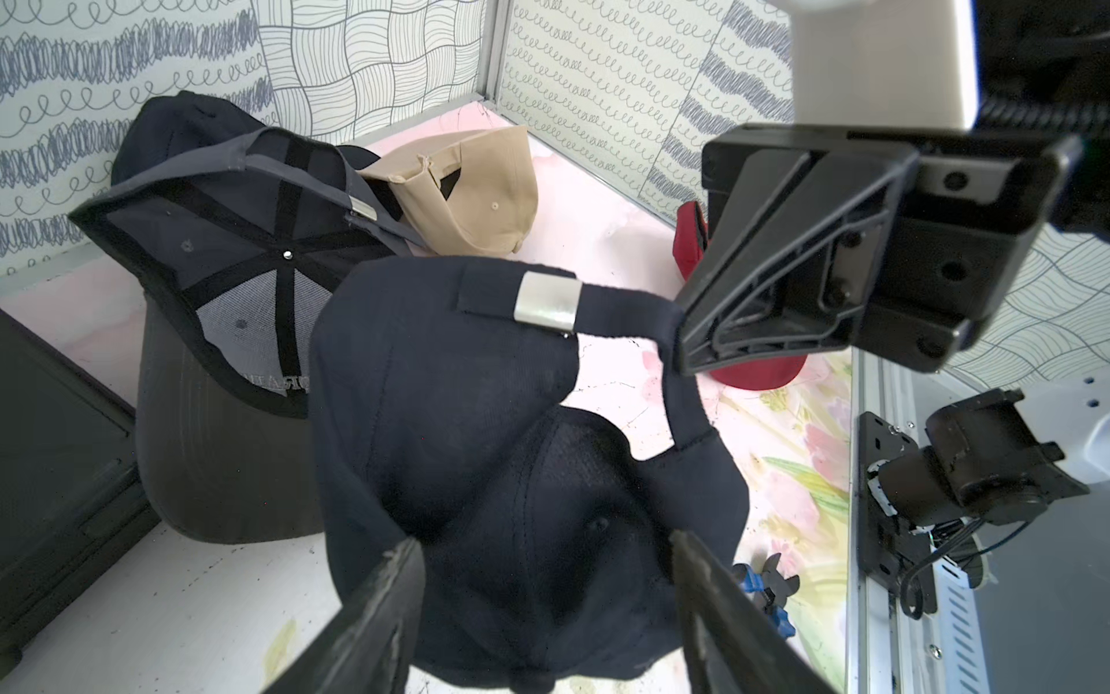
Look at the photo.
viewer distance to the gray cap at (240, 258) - 32.6 centimetres
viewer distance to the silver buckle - 11.2 centimetres
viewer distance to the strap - 11.5 centimetres
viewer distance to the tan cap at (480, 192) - 47.4 centimetres
